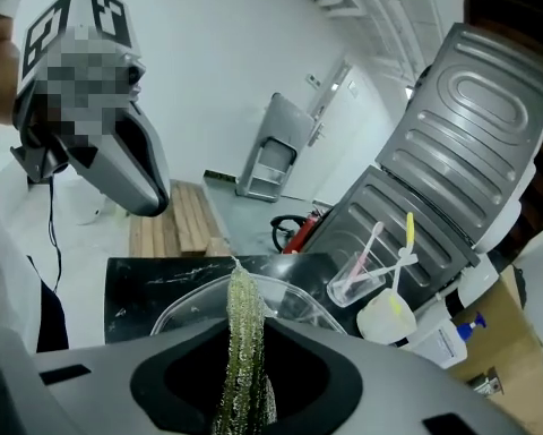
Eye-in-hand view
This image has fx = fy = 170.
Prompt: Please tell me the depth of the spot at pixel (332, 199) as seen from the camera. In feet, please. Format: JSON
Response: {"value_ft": 10.8}

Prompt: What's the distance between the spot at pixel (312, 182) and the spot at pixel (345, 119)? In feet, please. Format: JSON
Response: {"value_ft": 3.5}

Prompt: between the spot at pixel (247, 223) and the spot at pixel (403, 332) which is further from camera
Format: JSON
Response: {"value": "spot at pixel (247, 223)"}

